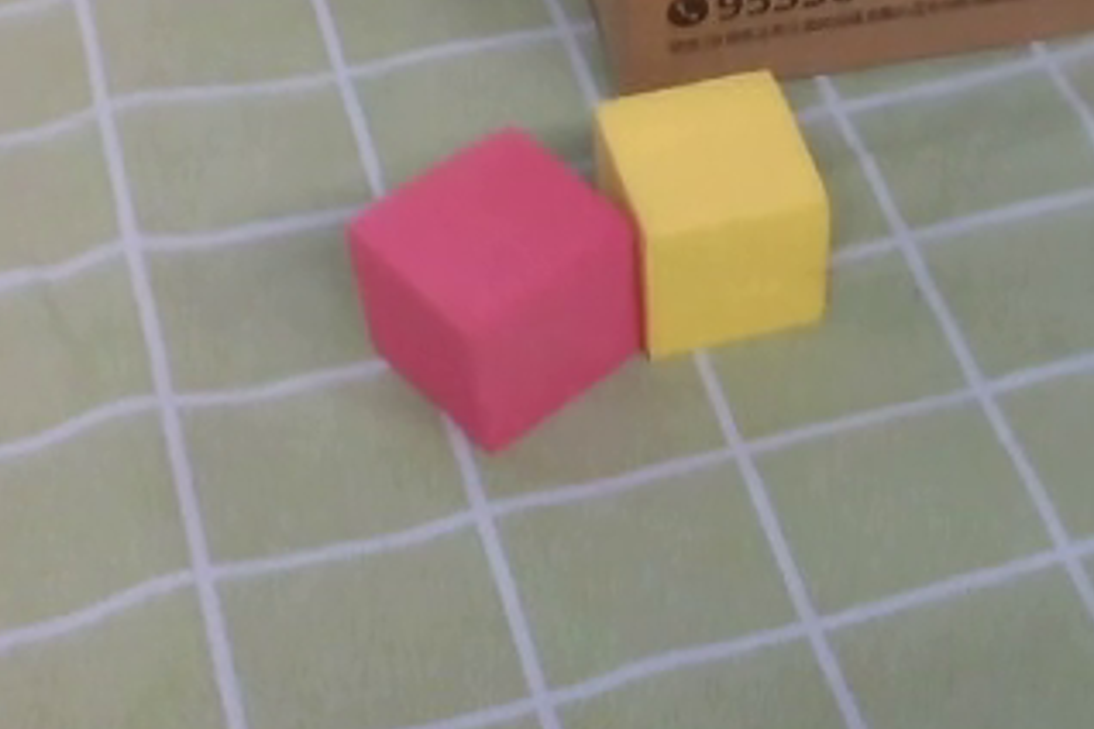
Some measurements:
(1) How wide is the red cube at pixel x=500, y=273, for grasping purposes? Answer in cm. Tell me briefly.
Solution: Probably around 5.3 cm.
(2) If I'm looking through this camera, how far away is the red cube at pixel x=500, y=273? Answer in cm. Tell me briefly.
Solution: It's 36.5 cm away.
